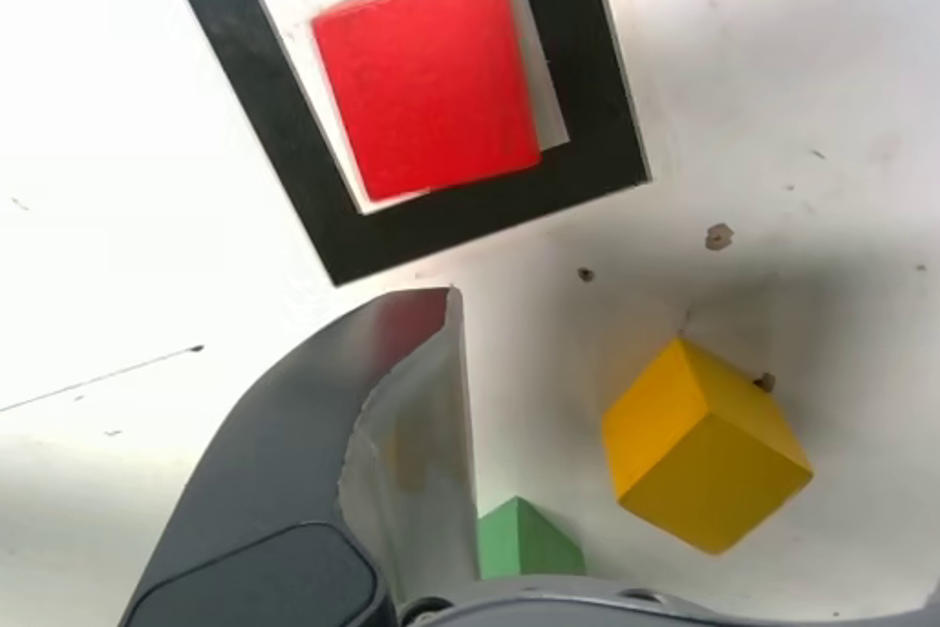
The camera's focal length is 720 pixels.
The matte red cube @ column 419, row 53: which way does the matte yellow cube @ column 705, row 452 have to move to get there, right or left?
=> left
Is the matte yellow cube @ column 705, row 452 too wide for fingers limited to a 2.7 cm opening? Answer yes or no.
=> yes
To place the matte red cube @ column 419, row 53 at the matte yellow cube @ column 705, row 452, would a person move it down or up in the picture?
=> down
